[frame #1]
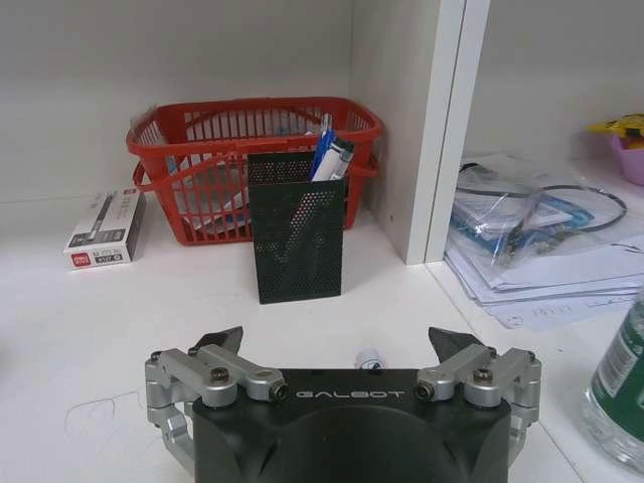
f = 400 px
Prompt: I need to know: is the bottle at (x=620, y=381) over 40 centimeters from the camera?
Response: no

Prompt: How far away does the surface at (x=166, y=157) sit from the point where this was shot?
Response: 34.9 centimeters

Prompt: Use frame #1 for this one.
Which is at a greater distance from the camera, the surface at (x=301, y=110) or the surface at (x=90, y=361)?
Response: the surface at (x=301, y=110)

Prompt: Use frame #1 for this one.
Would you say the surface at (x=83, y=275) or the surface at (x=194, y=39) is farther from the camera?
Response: the surface at (x=194, y=39)

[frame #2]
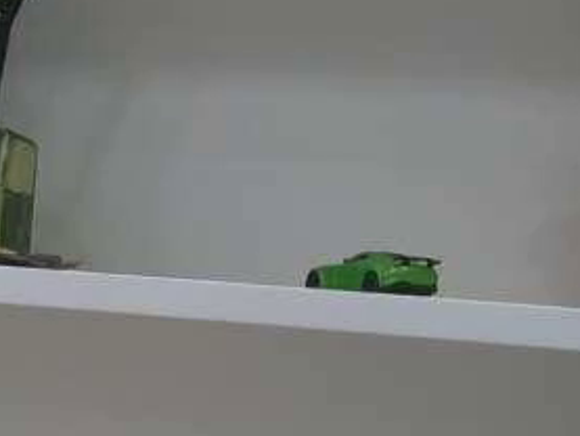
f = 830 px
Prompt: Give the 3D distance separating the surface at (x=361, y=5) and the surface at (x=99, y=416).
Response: 35.9 centimeters

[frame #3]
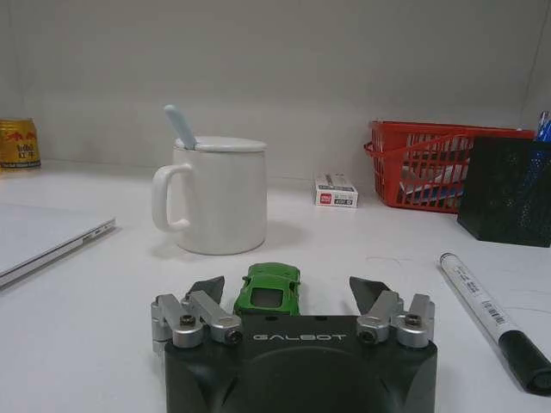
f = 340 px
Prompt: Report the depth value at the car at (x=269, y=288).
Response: 19.7 centimeters

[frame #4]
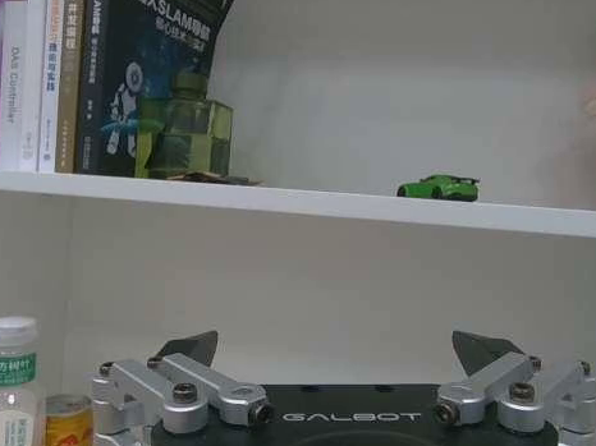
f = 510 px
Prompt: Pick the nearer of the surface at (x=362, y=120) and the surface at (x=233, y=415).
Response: the surface at (x=233, y=415)

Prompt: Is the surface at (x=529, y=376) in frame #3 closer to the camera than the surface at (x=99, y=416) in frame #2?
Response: yes

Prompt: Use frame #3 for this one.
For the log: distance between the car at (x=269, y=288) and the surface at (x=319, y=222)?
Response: 21.2 centimeters

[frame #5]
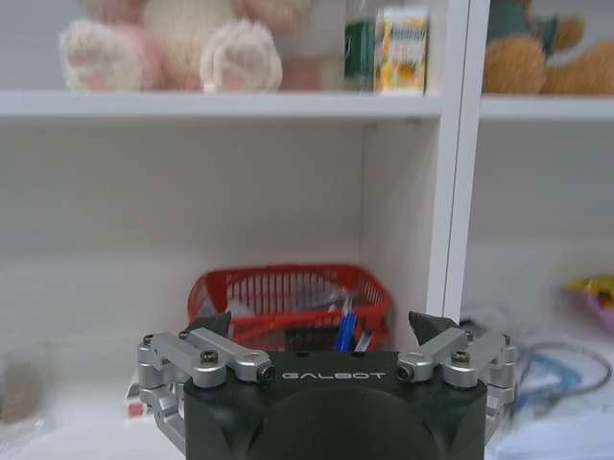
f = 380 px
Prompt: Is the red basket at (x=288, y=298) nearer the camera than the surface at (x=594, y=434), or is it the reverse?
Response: the surface at (x=594, y=434)

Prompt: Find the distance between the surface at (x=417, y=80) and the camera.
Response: 35.7 centimeters

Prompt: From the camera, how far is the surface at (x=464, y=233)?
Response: 36.7 centimeters

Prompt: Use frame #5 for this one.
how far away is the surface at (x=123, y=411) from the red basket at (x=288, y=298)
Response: 26.9 centimeters

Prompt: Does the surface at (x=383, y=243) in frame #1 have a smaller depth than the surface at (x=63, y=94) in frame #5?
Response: no

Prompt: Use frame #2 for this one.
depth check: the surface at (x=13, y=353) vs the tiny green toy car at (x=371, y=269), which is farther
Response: the surface at (x=13, y=353)

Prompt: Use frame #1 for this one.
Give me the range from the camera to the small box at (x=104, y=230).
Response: 40.3 centimeters

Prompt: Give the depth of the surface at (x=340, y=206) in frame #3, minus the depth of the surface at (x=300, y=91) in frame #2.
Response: -15.8 centimeters

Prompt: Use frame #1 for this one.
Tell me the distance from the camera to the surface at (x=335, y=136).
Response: 32.5 centimeters

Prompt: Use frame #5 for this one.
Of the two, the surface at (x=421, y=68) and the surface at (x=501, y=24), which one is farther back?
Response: the surface at (x=501, y=24)

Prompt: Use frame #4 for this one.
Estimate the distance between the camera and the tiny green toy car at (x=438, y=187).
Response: 41.7 centimeters

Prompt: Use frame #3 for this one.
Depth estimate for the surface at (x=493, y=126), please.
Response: 56.9 centimeters

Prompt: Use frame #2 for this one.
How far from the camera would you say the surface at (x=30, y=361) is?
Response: 60.9 centimeters

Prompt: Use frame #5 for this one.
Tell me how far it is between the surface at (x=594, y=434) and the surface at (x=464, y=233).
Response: 24.9 centimeters

